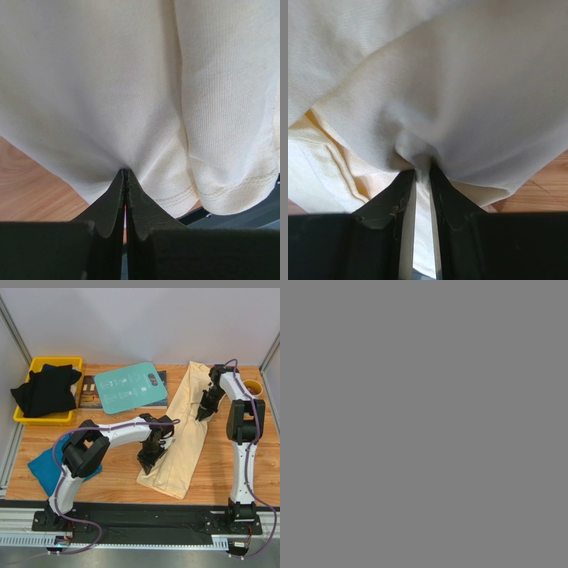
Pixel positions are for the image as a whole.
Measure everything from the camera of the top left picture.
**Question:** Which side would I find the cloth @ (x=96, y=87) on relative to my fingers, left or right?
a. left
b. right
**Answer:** a

